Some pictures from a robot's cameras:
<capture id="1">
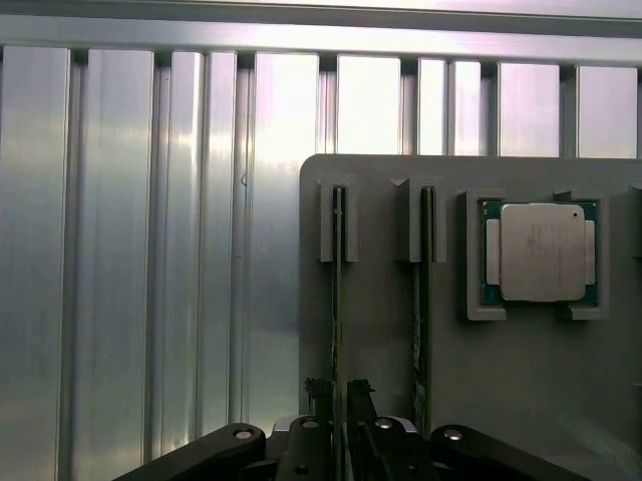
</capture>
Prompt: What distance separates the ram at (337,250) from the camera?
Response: about 0.16 m

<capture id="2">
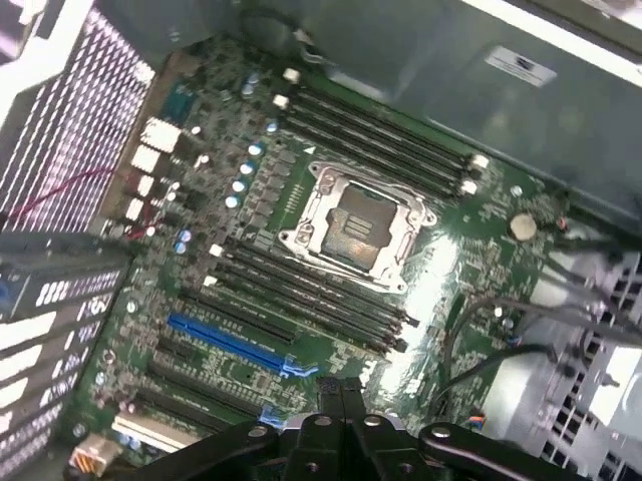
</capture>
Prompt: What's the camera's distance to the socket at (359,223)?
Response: about 0.30 m

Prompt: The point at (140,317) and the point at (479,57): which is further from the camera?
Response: the point at (140,317)

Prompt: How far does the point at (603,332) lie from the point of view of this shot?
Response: about 0.26 m

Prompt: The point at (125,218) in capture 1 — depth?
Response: about 0.19 m

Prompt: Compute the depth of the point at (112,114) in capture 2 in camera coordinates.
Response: about 0.23 m

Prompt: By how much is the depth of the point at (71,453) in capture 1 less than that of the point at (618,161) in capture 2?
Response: 0.05 m

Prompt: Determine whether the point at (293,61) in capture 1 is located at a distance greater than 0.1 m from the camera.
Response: yes

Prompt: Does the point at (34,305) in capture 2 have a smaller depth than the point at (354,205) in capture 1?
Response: no

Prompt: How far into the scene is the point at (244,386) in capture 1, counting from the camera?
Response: about 0.19 m

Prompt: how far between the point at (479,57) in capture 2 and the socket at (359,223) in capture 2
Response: about 0.14 m

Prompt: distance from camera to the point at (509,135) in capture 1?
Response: about 0.19 m

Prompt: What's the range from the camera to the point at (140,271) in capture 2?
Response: about 0.30 m

